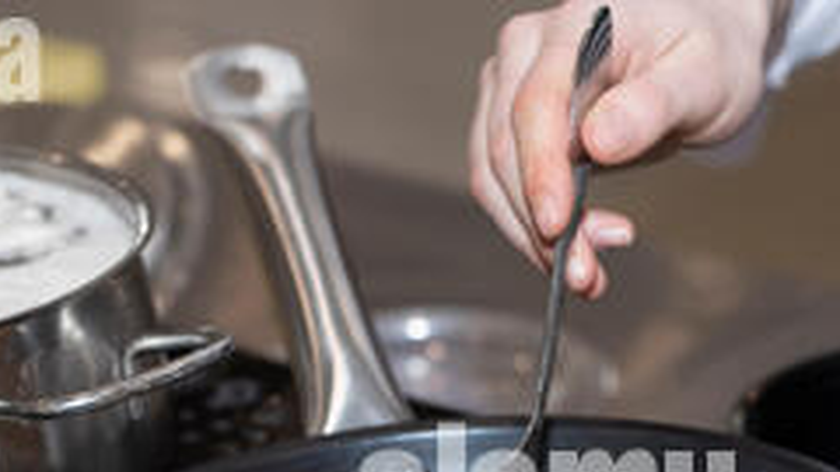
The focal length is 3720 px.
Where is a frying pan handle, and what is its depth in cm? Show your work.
Location: (299, 232)
Edge pixels: (236, 47), (362, 424)
Span in the image = √((362 - 236)² + (424 - 47)²) = 397 px
Real span ≈ 14.3 cm
Distance from the camera = focal length × real span / span in the image = 3720 × 14.3 / 397 = 134.0 cm
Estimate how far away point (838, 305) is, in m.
1.66
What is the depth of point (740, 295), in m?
1.69
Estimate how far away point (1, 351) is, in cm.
117.2
